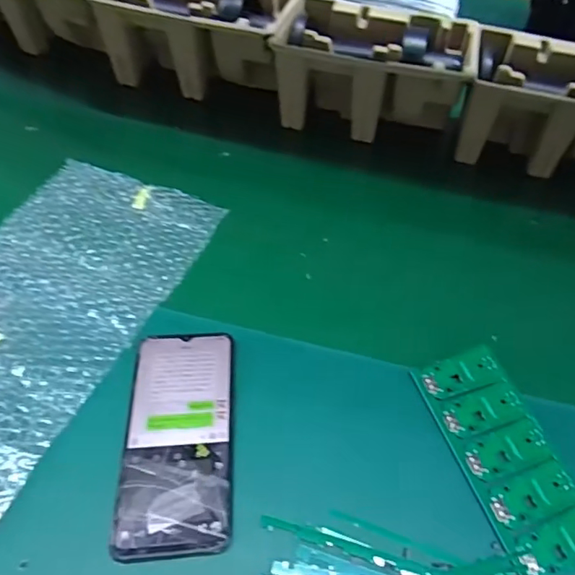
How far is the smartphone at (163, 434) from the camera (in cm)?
36.9
